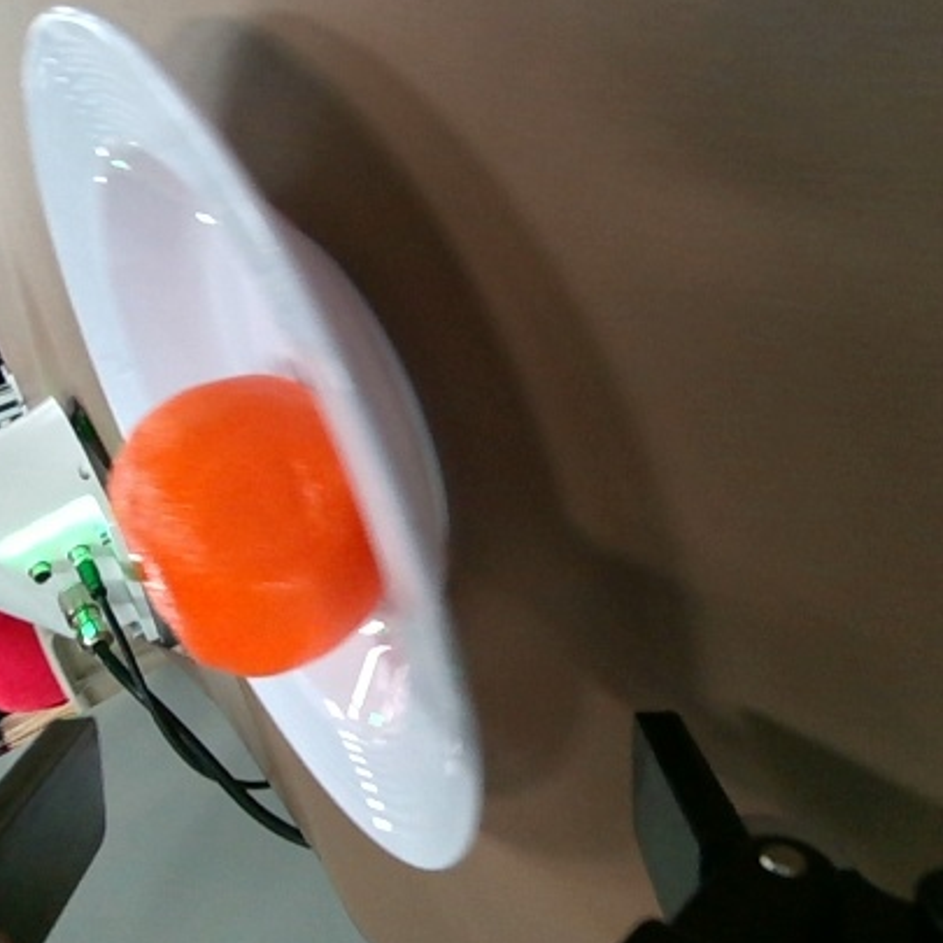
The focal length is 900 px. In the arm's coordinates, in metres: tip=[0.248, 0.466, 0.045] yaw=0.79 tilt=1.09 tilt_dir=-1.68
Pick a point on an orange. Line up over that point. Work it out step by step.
Orange: pixel (229, 490)
Going straight down, the gripper lands at: (552, 616)
Gap right in the image ≈ -0.064 m
Gap up in the image ≈ 0.006 m
Image right, in the arm's axes = (cos(yaw), sin(yaw)) = (cos(0.79), sin(0.79)) = (0.704, 0.710)
Image up, in the arm's axes = (-sin(yaw), cos(yaw)) = (-0.710, 0.704)
Move = gap right * image right + gap up * image up = -0.064 * (0.704, 0.710) + 0.006 * (-0.710, 0.704) = (-0.049, -0.041) m
Target = tip + move = (0.248, 0.466) + (-0.049, -0.041) = (0.199, 0.425) m
Distance to move = sqrt((-0.049)^2 + (-0.041)^2) = 0.064 m
Lined up already (within 0.02 m)? 0.064 >= 0.02, so no
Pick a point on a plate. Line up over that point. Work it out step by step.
Plate: pixel (194, 285)
Going straight down, the gripper lands at: (552, 616)
Gap right in the image ≈ -0.139 m
Gap up in the image ≈ 0.011 m
Image right, in the arm's axes = (cos(yaw), sin(yaw)) = (cos(0.79), sin(0.79)) = (0.704, 0.710)
Image up, in the arm's axes = (-sin(yaw), cos(yaw)) = (-0.710, 0.704)
Move = gap right * image right + gap up * image up = -0.139 * (0.704, 0.710) + 0.011 * (-0.710, 0.704) = (-0.106, -0.091) m
Target = tip + move = (0.248, 0.466) + (-0.106, -0.091) = (0.142, 0.375) m
Distance to move = sqrt((-0.106)^2 + (-0.091)^2) = 0.140 m
Lined up already (within 0.02 m)? 0.140 >= 0.02, so no
